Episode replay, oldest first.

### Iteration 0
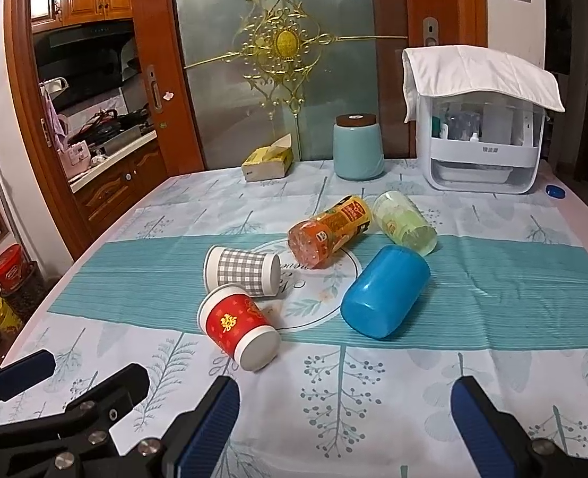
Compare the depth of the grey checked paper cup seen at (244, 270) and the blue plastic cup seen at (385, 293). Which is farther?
the grey checked paper cup

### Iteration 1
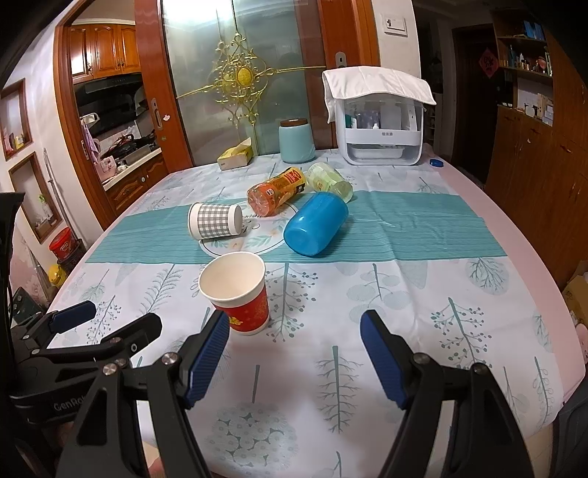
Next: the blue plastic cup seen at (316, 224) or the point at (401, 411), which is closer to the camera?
the point at (401, 411)
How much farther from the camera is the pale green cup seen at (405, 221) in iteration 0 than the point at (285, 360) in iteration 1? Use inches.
8.2 inches
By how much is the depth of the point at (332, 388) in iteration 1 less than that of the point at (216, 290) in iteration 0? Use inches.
6.0 inches
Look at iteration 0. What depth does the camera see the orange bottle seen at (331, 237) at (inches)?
roughly 17.4 inches
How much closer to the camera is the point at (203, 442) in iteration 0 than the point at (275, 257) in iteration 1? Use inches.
10.3 inches
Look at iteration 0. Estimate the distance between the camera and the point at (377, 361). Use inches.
roughly 12.2 inches
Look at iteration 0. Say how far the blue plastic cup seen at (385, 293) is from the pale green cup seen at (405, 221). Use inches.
roughly 5.8 inches
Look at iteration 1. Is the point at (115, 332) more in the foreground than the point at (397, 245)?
yep
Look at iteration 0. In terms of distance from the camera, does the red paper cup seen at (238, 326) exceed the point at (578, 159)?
nope
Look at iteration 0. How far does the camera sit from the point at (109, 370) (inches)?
roughly 14.0 inches
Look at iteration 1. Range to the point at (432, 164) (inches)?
roughly 23.1 inches
